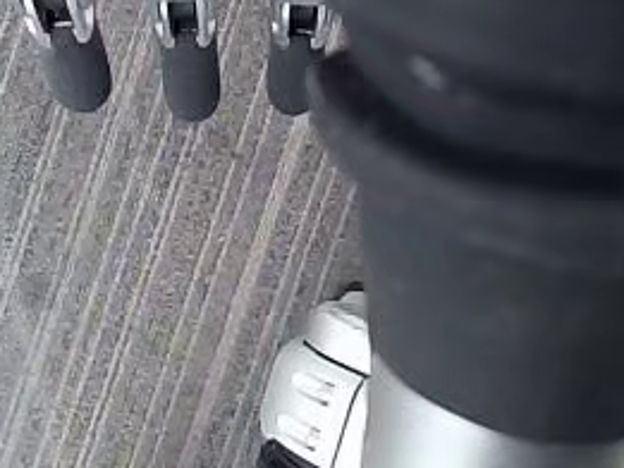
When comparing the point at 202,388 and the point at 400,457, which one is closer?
the point at 400,457

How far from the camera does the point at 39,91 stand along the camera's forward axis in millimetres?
608

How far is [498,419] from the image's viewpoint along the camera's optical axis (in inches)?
3.57

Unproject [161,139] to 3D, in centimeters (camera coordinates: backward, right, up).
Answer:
(-60.7, -12.7, 8.1)

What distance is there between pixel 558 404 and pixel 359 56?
47 mm

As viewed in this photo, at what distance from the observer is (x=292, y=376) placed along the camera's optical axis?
348 millimetres

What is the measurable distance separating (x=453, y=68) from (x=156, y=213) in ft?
1.844

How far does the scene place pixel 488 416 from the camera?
0.298 ft

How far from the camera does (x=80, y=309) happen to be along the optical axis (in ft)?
2.039

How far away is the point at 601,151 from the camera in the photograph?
72 mm

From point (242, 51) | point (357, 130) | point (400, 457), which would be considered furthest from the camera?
point (242, 51)

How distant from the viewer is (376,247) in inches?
3.43

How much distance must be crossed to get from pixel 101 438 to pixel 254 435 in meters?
0.132

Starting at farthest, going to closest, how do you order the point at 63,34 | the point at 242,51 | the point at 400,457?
the point at 242,51 → the point at 63,34 → the point at 400,457

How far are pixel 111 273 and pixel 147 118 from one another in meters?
0.135

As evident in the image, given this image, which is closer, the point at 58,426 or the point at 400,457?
the point at 400,457

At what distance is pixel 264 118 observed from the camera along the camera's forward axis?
23.73 inches

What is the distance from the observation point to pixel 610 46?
68mm

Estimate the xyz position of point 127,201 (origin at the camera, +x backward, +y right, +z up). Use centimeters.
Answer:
(-61.2, -15.6, 2.8)

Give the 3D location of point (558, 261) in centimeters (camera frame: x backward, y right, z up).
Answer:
(-7.4, 2.5, -0.3)

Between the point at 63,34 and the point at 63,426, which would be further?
the point at 63,426

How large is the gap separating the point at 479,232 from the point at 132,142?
566mm

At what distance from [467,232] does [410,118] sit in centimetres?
1.3
